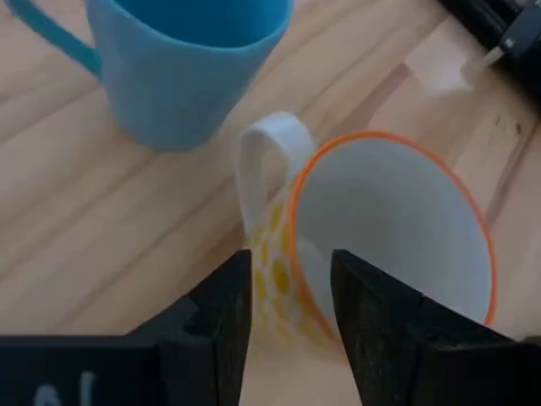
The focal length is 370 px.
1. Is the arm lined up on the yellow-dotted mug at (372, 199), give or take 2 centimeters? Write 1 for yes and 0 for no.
0
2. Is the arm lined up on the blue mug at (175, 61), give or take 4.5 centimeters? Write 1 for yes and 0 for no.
0
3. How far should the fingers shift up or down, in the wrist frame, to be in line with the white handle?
3.6 centimeters up
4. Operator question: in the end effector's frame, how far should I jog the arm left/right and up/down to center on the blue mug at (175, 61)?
4.5 centimeters left / 6.0 centimeters up
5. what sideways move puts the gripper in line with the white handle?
0.4 centimeters left
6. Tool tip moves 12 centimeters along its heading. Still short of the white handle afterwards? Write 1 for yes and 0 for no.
0
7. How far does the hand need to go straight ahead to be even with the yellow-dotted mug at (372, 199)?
5.1 centimeters
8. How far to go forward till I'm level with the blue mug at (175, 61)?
5.4 centimeters
